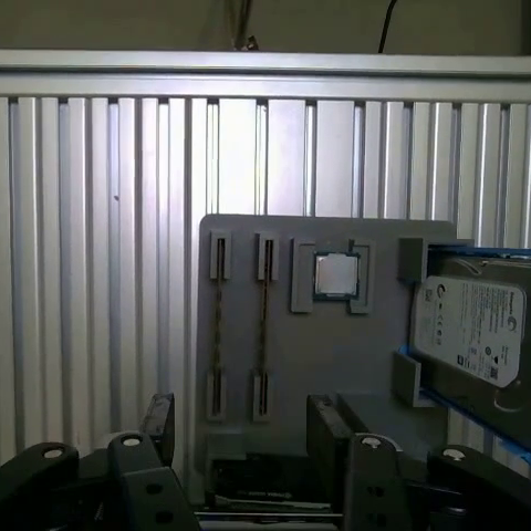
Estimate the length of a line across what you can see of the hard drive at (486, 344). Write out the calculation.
Real size ≈ 10.1 cm
Edge pixels: (486, 257), (486, 425)
Apparent size = 425 - 257 = 168 px
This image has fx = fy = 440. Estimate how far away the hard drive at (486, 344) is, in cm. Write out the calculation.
Depth = focal length × real size / apparent size = 440 × 10.1 / 168 = 26.5 cm
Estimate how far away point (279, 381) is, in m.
0.35
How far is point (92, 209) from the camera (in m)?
0.35
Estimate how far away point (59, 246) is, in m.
0.35
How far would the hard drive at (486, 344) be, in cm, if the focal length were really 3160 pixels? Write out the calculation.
Depth = focal length × real size / apparent size = 3160 × 10.1 / 168 = 190.0 cm
